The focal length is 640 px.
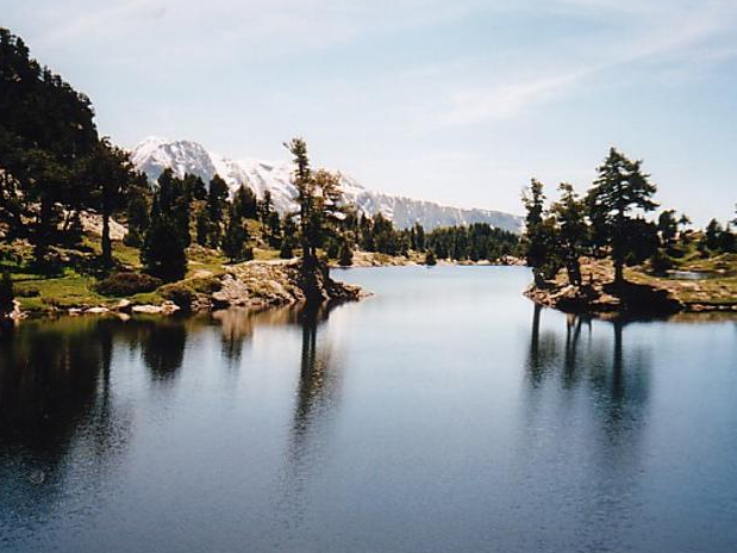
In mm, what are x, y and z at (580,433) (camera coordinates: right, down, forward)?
(12662, 9359, 38065)

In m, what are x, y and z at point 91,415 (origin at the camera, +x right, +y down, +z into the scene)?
(-17.34, 8.67, 39.64)

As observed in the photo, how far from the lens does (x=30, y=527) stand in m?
24.8

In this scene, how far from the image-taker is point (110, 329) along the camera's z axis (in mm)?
69948

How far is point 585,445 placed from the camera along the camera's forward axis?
118 ft

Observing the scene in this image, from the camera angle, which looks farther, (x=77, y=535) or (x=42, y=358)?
(x=42, y=358)

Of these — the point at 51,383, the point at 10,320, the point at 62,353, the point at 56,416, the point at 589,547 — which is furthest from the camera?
the point at 10,320

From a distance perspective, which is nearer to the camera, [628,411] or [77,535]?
[77,535]

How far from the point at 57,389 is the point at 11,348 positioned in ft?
52.1

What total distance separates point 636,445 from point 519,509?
12541 mm

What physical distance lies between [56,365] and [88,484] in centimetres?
2602

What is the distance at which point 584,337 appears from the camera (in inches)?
2956

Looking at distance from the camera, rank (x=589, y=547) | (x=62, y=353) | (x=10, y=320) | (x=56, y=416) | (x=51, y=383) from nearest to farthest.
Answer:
(x=589, y=547) < (x=56, y=416) < (x=51, y=383) < (x=62, y=353) < (x=10, y=320)

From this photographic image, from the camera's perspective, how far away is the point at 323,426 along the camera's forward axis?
1526 inches

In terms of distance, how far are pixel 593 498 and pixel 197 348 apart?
43.2 metres

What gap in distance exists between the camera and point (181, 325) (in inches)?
2974

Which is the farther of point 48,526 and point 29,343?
point 29,343

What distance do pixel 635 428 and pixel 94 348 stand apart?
153 feet

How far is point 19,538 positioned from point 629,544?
76.4 ft

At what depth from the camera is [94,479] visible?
29.7 meters

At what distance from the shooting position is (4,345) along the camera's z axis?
58.5 metres

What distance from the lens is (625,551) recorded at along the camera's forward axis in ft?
78.9

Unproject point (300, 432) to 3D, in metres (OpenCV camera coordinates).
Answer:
(-4.01, 9.17, 37.48)
